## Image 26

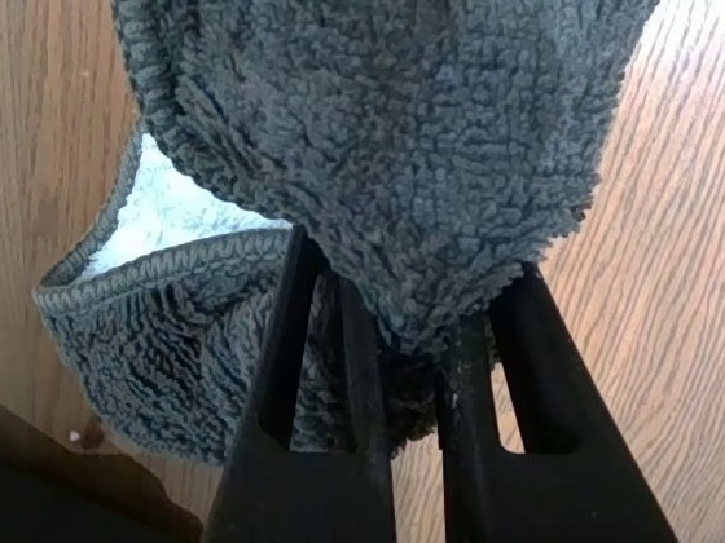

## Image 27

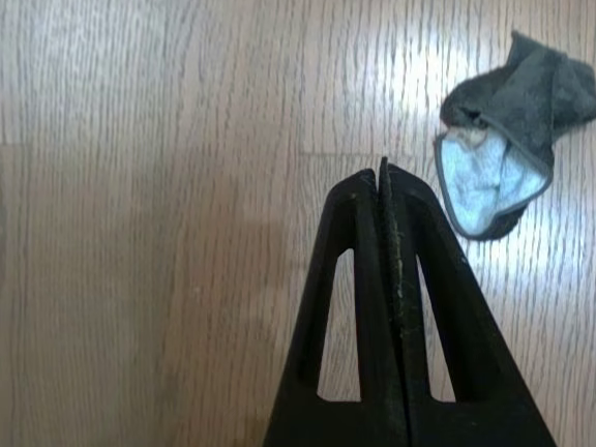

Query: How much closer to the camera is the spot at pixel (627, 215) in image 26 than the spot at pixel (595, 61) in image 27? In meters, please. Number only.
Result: 0.089
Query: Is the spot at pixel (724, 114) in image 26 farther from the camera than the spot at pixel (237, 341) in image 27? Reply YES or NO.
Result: NO
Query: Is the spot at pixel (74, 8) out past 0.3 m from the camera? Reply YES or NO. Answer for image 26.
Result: YES
